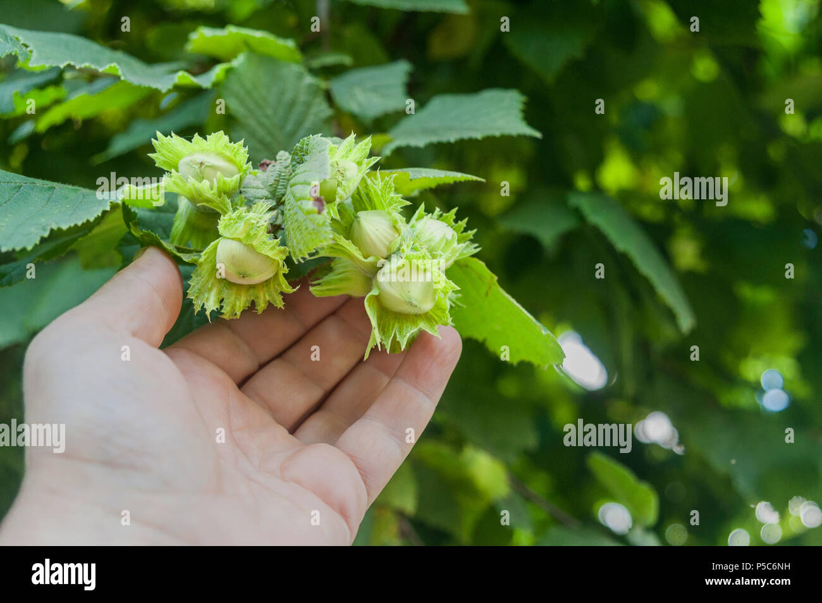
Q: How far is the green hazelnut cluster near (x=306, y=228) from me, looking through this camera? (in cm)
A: It's 23.5 centimetres away.
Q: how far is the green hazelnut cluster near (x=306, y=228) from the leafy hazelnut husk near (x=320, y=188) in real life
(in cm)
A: Looks like 1.3 centimetres.
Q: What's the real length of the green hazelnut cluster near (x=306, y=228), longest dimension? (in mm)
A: 102 millimetres, roughly.
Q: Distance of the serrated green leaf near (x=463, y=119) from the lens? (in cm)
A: The camera is 31.2 centimetres from the serrated green leaf near (x=463, y=119).
